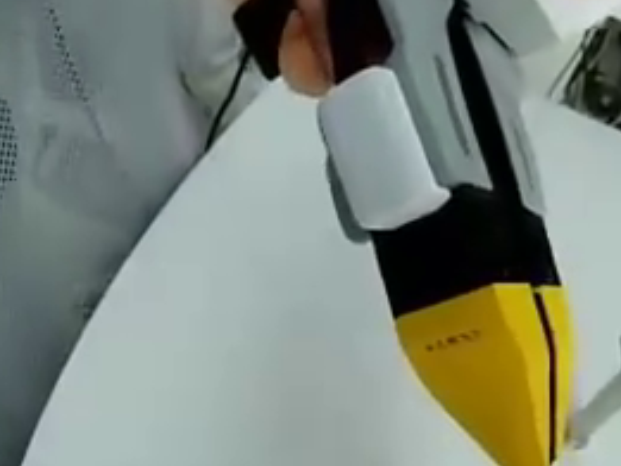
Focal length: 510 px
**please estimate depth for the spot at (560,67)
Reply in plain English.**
175.6 centimeters or so.

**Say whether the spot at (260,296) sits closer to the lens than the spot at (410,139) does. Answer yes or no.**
No.

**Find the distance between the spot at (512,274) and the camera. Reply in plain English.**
10.0 centimeters.

